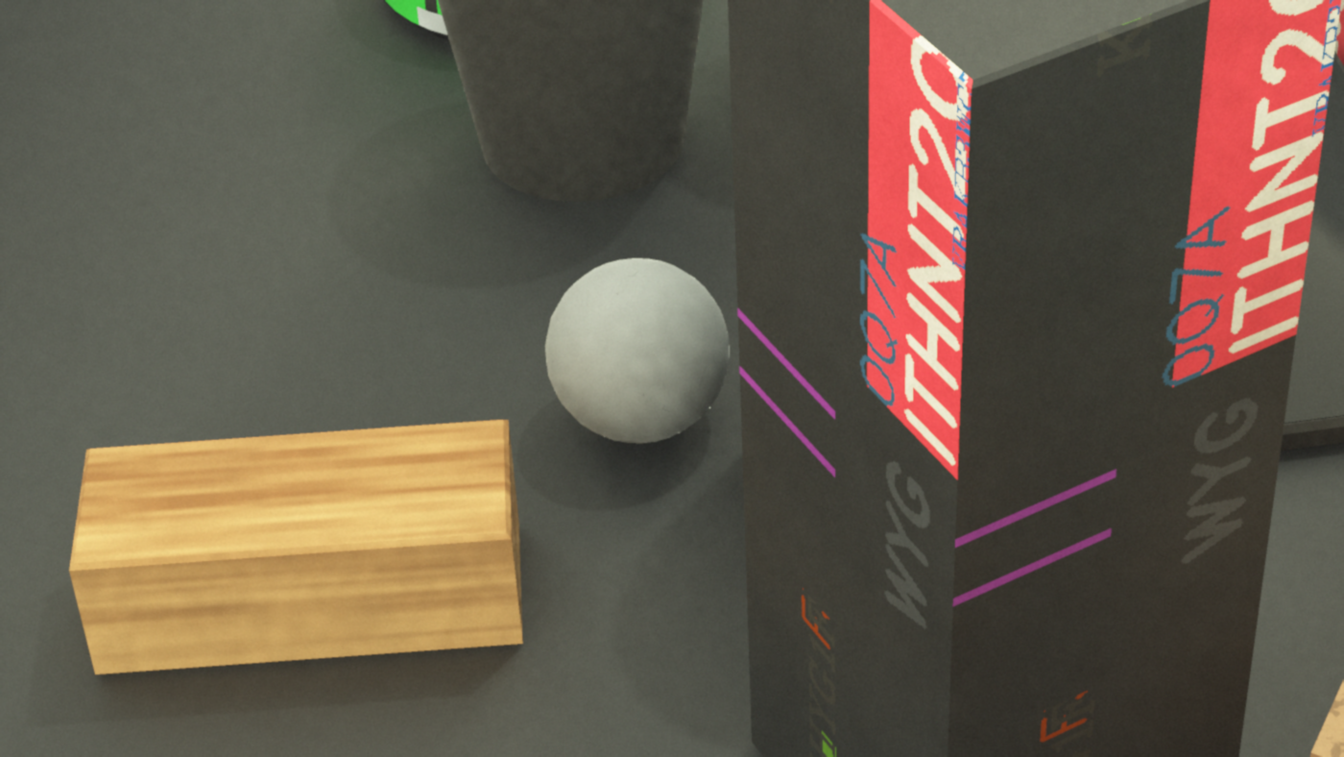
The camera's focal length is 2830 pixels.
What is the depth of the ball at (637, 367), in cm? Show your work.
Real size ≈ 4.2 cm
Opposite edges: (637, 258), (637, 442)
Apparent size = 442 - 258 = 184 px
Depth = focal length × real size / apparent size = 2830 × 4.2 / 184 = 64.6 cm
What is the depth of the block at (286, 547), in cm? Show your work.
Real size ≈ 9.4 cm
Opposite edges: (70, 563), (519, 531)
Apparent size = √((519 - 70)² + (563 - 531)²) = 450 px
Depth = focal length × real size / apparent size = 2830 × 9.4 / 450 = 59.1 cm
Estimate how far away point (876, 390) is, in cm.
47.3
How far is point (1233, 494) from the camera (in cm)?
50.0
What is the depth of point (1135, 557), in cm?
49.6
